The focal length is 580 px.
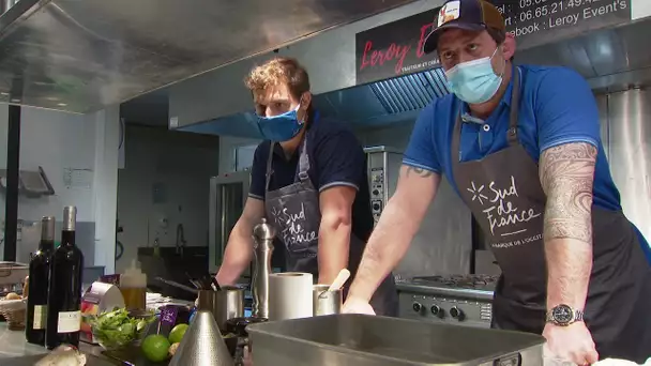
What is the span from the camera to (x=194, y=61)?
1.84m

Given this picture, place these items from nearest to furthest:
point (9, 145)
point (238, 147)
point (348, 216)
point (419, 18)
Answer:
point (348, 216) < point (419, 18) < point (9, 145) < point (238, 147)

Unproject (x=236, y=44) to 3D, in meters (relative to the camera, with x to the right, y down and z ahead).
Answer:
(-0.26, -0.40, 1.66)

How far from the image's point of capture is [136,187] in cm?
657

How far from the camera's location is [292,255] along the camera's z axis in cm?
189

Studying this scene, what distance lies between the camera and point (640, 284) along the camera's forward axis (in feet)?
4.49

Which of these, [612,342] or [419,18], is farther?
[419,18]

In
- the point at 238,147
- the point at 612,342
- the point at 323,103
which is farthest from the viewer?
the point at 238,147

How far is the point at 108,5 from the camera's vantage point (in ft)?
4.46

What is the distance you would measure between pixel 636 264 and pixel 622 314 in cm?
13

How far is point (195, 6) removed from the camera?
1.37m

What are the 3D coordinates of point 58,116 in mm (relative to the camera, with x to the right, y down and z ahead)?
(-2255, -565, 4887)

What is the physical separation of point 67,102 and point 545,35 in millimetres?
1940

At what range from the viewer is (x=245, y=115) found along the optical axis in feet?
11.3

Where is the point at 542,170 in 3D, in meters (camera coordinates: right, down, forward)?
(0.45, -0.03, 1.21)

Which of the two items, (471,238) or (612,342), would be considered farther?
(471,238)

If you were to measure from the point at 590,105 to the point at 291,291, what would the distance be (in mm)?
731

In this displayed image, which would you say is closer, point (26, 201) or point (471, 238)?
point (471, 238)

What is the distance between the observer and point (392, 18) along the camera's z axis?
2.65m

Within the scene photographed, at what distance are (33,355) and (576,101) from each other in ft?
4.16

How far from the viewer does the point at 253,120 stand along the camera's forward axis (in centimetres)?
360

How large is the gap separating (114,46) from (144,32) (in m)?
0.18

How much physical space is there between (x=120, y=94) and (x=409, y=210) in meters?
1.35
